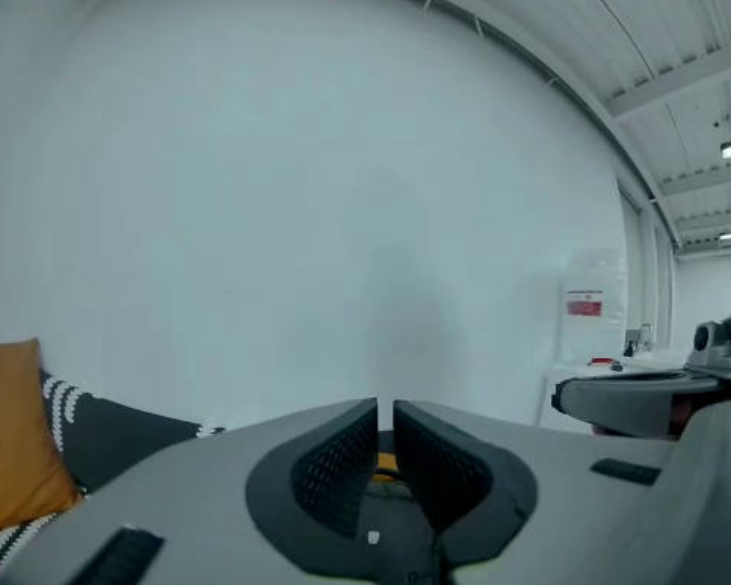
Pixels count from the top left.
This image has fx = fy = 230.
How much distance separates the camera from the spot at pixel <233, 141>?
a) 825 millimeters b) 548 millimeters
b)
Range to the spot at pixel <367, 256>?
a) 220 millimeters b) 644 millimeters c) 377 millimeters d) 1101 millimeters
b)
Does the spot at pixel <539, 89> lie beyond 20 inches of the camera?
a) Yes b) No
a)
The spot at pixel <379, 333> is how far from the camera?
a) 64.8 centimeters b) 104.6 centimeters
a)
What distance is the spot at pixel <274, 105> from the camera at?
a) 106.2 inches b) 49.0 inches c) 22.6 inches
c)
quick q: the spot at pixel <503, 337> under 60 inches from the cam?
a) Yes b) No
a)
